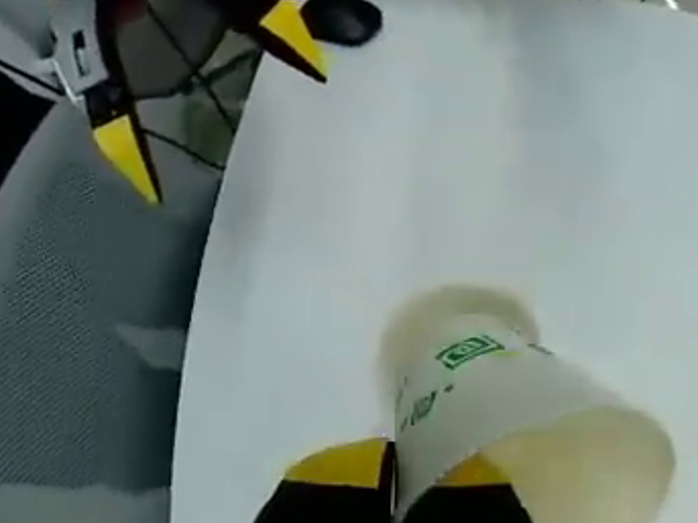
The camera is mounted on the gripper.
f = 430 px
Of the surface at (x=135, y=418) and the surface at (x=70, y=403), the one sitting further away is the surface at (x=135, y=418).
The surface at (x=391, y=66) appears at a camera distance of thirty-eight centimetres.
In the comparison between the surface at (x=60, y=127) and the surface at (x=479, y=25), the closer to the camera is the surface at (x=60, y=127).
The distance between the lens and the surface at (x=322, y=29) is forty centimetres.
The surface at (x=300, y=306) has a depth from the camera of thirty-two centimetres.
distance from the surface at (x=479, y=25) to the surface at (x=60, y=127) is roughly forty-one centimetres
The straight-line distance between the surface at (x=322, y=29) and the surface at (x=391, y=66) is nine centimetres.
